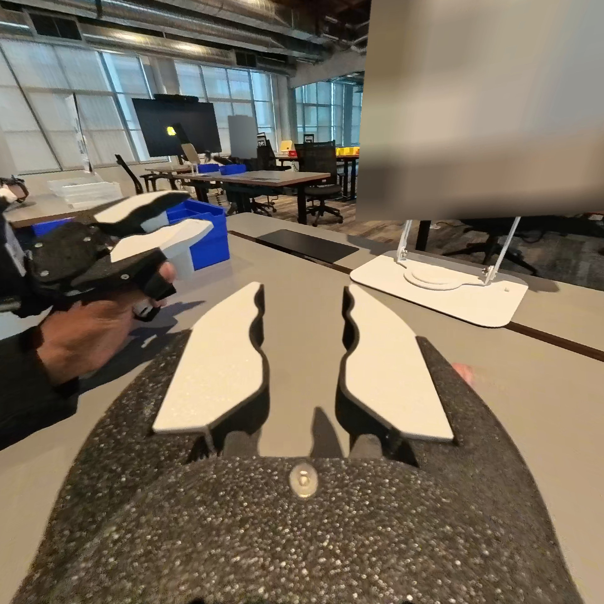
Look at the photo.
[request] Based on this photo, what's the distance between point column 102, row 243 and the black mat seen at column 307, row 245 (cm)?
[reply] approx 40cm
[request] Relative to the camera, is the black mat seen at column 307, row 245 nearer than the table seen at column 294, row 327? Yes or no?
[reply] No.
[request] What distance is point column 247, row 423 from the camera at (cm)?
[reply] Close to 7cm.
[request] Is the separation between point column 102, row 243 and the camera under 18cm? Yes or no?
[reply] No.
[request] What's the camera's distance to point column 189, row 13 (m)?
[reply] 4.05m or so.
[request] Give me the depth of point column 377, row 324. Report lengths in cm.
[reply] 9cm from the camera.
